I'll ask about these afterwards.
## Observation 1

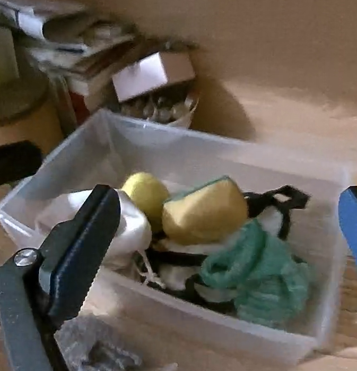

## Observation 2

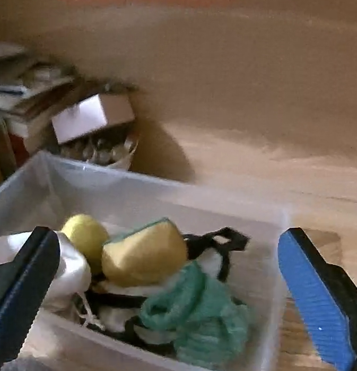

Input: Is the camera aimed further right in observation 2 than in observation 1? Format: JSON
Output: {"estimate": "yes"}
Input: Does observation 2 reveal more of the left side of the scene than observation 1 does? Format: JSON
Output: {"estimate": "no"}
